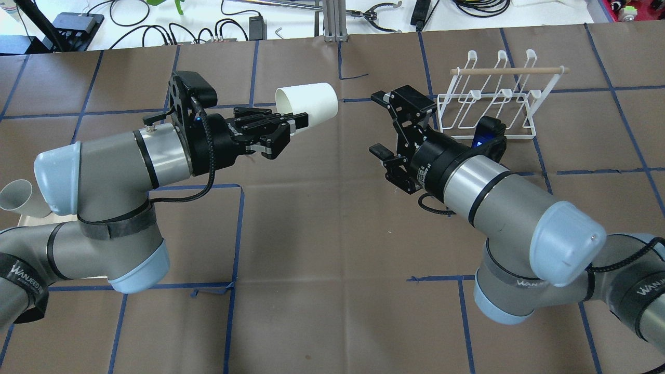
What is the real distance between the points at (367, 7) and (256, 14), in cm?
37.6
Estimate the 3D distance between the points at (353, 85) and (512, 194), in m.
0.70
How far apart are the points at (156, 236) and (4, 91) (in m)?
1.02
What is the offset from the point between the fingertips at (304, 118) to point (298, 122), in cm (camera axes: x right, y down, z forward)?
-0.7, 1.0, -2.0
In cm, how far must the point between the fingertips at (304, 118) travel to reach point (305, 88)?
5.8
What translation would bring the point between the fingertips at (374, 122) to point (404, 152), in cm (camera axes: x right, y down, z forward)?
3.5, 5.1, -5.3
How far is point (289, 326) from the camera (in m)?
0.75
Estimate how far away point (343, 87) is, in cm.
100.0
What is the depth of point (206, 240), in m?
0.84
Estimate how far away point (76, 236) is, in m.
0.44
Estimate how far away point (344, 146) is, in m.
0.93
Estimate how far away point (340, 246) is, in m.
0.82
